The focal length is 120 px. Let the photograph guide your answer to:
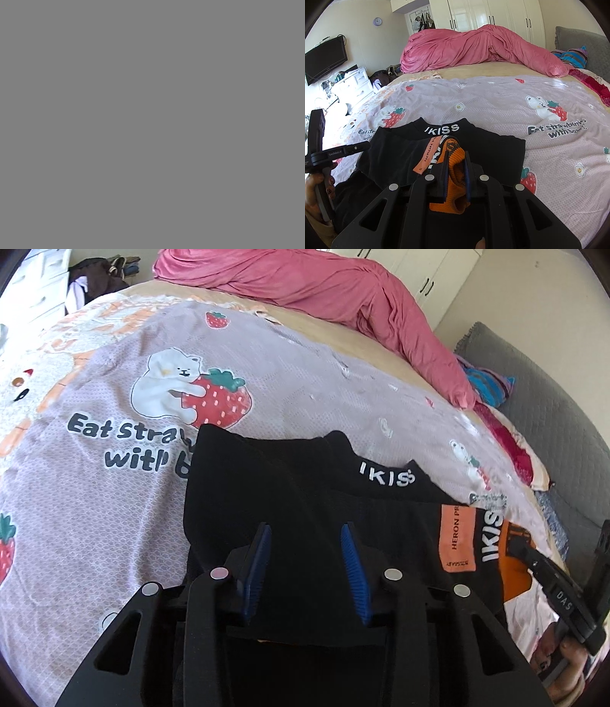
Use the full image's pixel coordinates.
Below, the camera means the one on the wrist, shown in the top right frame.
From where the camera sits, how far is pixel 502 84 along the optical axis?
0.464 metres

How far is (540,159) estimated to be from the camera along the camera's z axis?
183 millimetres

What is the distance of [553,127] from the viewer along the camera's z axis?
0.763ft

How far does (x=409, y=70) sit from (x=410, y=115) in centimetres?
99.1

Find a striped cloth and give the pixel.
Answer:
(575, 55)

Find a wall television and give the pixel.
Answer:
(324, 59)

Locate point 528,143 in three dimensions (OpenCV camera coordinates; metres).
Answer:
(0.157, 0.040, 0.218)

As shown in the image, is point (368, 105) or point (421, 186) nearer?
point (421, 186)

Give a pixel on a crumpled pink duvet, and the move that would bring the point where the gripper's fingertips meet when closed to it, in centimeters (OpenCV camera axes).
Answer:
(476, 51), offset (17.6, -69.3, 75.8)

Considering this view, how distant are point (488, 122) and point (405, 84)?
58.3 centimetres

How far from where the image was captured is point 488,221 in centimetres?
4.2

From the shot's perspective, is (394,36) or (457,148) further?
(394,36)

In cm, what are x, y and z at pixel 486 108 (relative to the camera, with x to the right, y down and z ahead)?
(9.1, -5.3, 34.3)

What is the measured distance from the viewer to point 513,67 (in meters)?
0.750

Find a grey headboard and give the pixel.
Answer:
(597, 51)

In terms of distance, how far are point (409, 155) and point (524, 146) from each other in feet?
0.791

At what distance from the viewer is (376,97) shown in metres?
0.697

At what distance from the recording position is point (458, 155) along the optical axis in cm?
10.8

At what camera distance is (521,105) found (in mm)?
325

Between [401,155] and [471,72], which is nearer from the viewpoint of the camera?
[401,155]

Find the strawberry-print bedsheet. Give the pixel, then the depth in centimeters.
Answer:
(495, 99), 37.3 centimeters

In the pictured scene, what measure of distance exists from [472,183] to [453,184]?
34 mm

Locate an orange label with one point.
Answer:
(429, 156)
